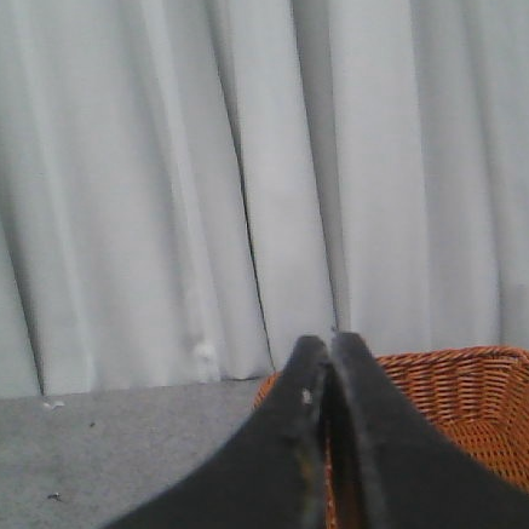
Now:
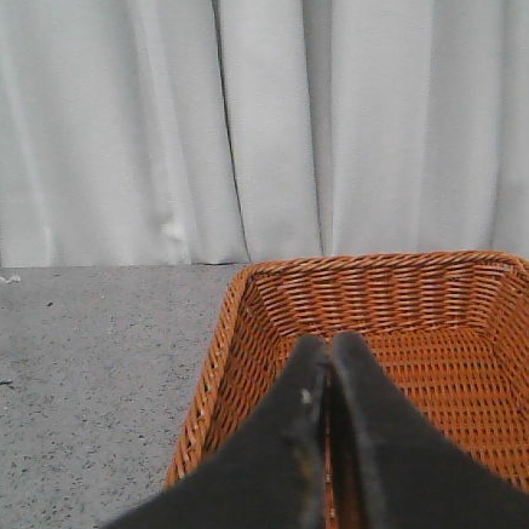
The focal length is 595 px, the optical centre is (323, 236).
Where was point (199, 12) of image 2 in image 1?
[225, 157]
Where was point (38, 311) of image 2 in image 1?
[81, 432]
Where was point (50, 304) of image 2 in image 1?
[92, 424]
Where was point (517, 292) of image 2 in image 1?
[524, 381]
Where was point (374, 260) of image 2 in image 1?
[390, 360]
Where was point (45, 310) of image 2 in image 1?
[88, 430]
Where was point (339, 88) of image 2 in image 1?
[348, 211]
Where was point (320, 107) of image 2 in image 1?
[332, 228]
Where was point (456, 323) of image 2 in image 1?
[472, 417]
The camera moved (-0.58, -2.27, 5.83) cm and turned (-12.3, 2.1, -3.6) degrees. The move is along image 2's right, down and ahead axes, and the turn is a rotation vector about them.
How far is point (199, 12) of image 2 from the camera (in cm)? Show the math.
Match in image 1: (225, 157)
Lens distortion: small
With the camera's turn undone = (225, 157) rotated by (12.3, -2.1, 3.6) degrees = (206, 13)
Disparity in x = 206 - 199 = 7 px, too small to triangulate
Estimated depth ≈ 54.1 cm
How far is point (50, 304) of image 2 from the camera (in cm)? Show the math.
Match in image 1: (92, 424)
Lens distortion: small
With the camera's turn undone = (92, 424) rotated by (12.3, -2.1, 3.6) degrees = (69, 277)
Disparity in y = 277 - 304 = -27 px
Pixels from centre = 277 - 236 = 41 px
Depth = (focal length · move down - pixels from centre · move ahead) / disparity = (595 · (-2.27) - 41 · 5.83) / (-27) = (-1350.65 - 239.03) / (-27) = -1589.68 / (-27) = 58.9 cm
